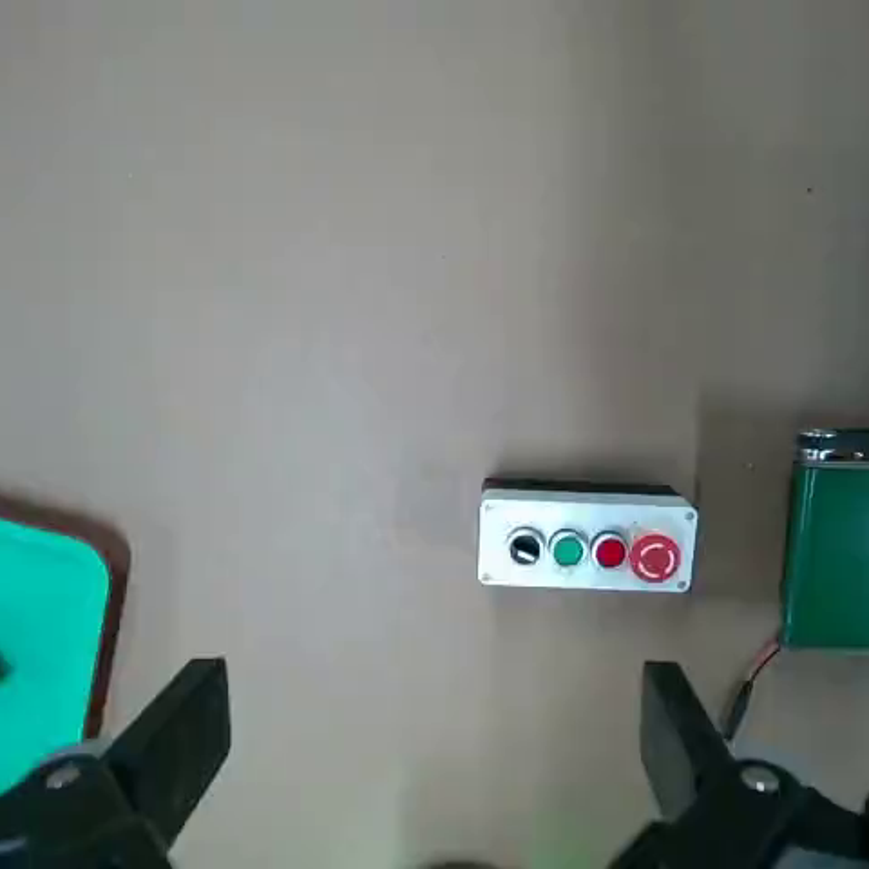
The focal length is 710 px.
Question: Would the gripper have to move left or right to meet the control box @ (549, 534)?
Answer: right

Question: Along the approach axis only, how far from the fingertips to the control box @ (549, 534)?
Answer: 15.4 inches

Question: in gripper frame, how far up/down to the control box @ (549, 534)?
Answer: 2.8 inches down

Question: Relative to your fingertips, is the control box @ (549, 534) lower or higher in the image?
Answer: higher

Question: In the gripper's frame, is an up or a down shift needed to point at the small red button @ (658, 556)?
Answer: down

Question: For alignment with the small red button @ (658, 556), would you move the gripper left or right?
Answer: right

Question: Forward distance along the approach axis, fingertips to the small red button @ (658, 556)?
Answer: 14.9 inches

